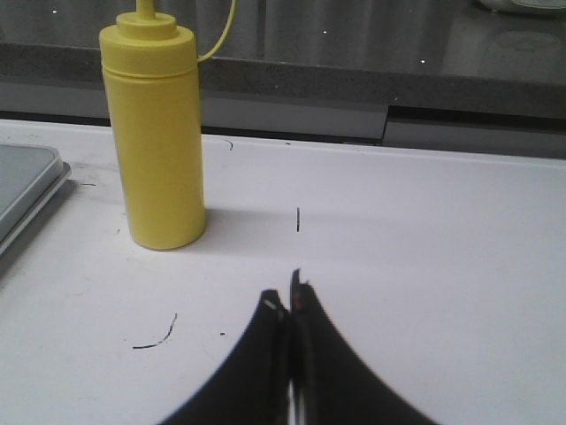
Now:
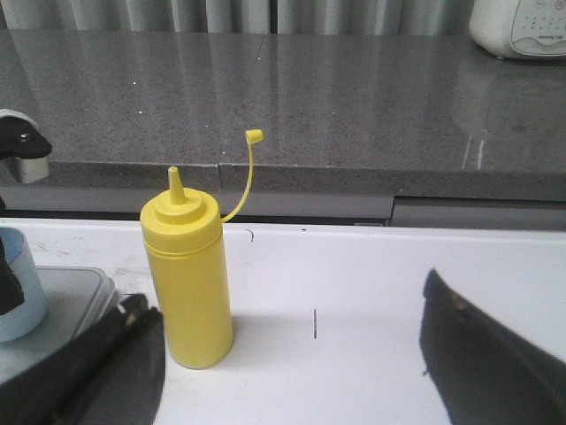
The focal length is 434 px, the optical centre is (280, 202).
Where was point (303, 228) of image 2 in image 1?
[288, 143]
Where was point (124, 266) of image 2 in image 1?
[84, 161]
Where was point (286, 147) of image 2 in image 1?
[273, 50]
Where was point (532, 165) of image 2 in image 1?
[536, 78]
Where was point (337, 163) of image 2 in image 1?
[328, 64]
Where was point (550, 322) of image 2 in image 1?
[554, 229]
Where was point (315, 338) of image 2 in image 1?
[297, 231]
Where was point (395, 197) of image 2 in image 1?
[389, 109]
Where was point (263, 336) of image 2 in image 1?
[239, 227]
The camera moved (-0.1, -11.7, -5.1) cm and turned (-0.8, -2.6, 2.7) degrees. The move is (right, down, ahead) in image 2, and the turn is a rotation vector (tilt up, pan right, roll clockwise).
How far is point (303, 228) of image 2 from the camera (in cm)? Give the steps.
Same point in image 1: (288, 143)
Lens distortion: small
Corrected for the turn = (288, 143) rotated by (0.8, 2.6, -2.7) degrees = (305, 136)
Parallax in y = 136 - 228 = -92 px
Pixels from centre = 136 - 202 = -66 px
Depth = (focal length * move down - pixels from centre * move ahead) / parallax = (434 * (-11.7) - (-66) * (-5.1)) / (-92) = (-5077.8 - 336.6) / (-92) = -5414.4 / (-92) = 58.9 cm
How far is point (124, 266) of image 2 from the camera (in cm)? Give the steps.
Same point in image 1: (84, 161)
Lens distortion: small
Corrected for the turn = (84, 161) rotated by (0.8, 2.6, -2.7) degrees = (105, 164)
Parallax in y = 164 - 266 = -102 px
Pixels from centre = 164 - 202 = -38 px
Depth = (focal length * move down - pixels from centre * move ahead) / parallax = (434 * (-11.7) - (-38) * (-5.1)) / (-102) = (-5077.8 - 193.8) / (-102) = -5271.6 / (-102) = 51.7 cm
